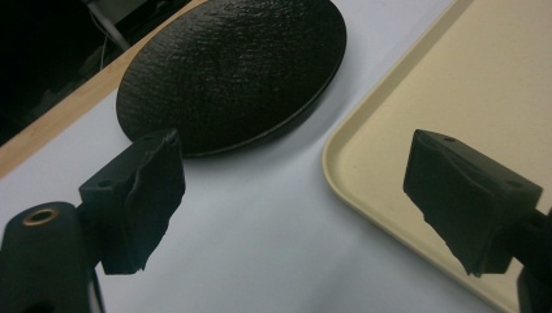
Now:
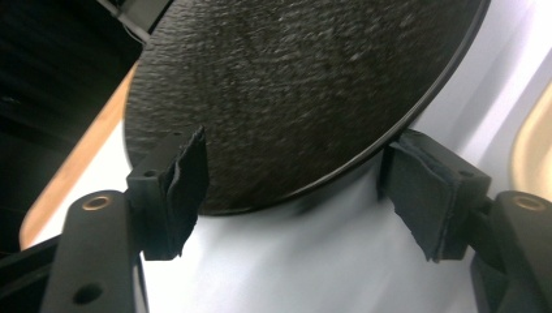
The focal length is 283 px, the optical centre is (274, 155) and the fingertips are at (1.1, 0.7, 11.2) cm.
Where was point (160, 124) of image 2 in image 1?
[146, 104]
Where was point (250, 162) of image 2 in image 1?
[206, 134]
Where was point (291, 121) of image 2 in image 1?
[234, 116]
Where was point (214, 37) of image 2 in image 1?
[194, 56]
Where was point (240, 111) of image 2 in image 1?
[204, 106]
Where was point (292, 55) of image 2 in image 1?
[243, 80]
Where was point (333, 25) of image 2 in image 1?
[269, 69]
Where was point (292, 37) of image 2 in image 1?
[245, 69]
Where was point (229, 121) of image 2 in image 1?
[196, 111]
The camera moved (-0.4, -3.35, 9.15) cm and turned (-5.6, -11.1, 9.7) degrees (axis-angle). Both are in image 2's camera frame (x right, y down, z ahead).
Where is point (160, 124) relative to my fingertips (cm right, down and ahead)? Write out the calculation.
Same point in image 1: (146, 104)
Lens distortion: small
Without the rotation = (146, 104) rotated by (5.6, 11.1, -9.7) degrees = (197, 96)
Disparity in x = 197 - 160 = 37 px
Pixels from centre = 197 - 274 = -77 px
Depth = (focal length × move right - pixels from centre × move ahead) / disparity = (283 × (-0.4) - (-77) × 9.15) / 37 = (-113.2 - (-704.55)) / 37 = 591.35 / 37 = 16.0 cm
Right of the camera = (x - centre x) × depth / focal length = (160 - 274) × 16.0 / 283 = -6.4 cm
Down from the camera = (y - centre y) × depth / focal length = (124 - 155) × 16.0 / 283 = -1.8 cm
Offset = (right, down, depth) - fingertips = (-6.4, -1.8, 16.0) - (1.1, 0.7, 11.2) = (-7.5, -2.5, 4.8) cm
Between the fingers? no
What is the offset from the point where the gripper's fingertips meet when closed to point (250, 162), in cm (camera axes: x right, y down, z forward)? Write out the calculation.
Same point in image 1: (206, 134)
Lens distortion: small
Without the rotation = (206, 134) rotated by (5.6, 11.1, -9.7) degrees = (257, 114)
Disparity in y = 114 - 162 = -48 px
Pixels from centre = 114 - 155 = -41 px
Depth = (focal length × move down - pixels from centre × move ahead) / disparity = (283 × (-3.35) - (-41) × 9.15) / (-48) = (-948.05 - (-375.15)) / (-48) = -572.9 / (-48) = 11.9 cm
Right of the camera = (x - centre x) × depth / focal length = (250 - 274) × 11.9 / 283 = -1.0 cm
Down from the camera = (y - centre y) × depth / focal length = (162 - 155) × 11.9 / 283 = 0.3 cm
Offset = (right, down, depth) - fingertips = (-1.0, 0.3, 11.9) - (1.1, 0.7, 11.2) = (-2.1, -0.4, 0.7) cm
Between the fingers? maybe
